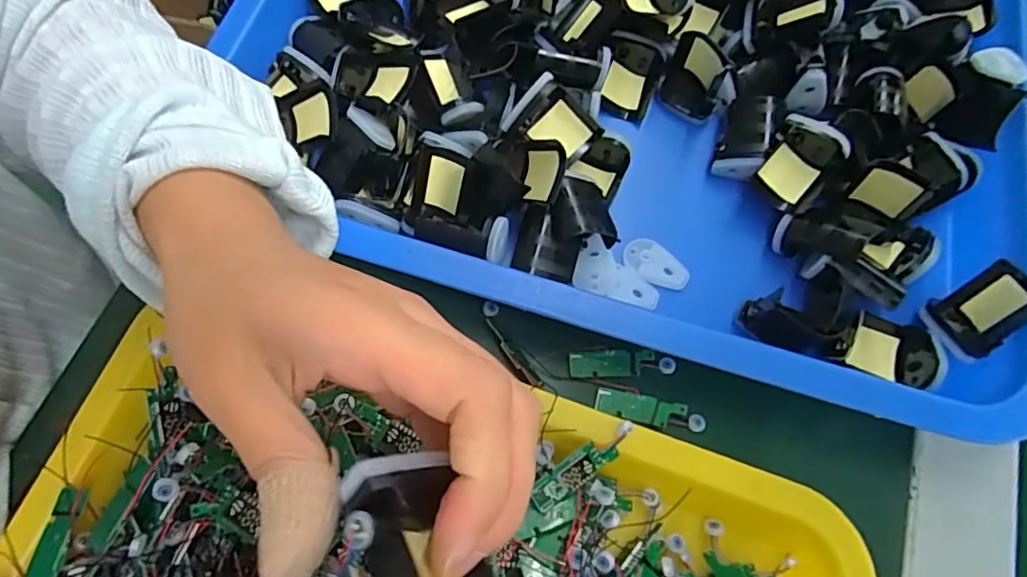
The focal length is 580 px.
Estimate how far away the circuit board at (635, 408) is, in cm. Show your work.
Opposite edges: (594, 396), (687, 421)
Actual span ≈ 4.7 cm
Apparent span = √((687 - 594)² + (421 - 396)²) = 96 px
Distance from the camera = focal length · actual span / apparent span = 580 · 4.7 / 96 = 28.4 cm
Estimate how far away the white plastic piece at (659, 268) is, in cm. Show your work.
Opposite edges: (630, 241), (682, 290)
Actual span ≈ 3.7 cm
Apparent span = √((682 - 630)² + (290 - 241)²) = 71 px
Distance from the camera = focal length · actual span / apparent span = 580 · 3.7 / 71 = 30.2 cm
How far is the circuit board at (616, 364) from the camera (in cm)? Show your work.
Opposite edges: (567, 365), (654, 363)
Actual span ≈ 4.4 cm
Apparent span = √((654 - 567)² + (365 - 363)²) = 87 px
Distance from the camera = focal length · actual span / apparent span = 580 · 4.4 / 87 = 29.3 cm
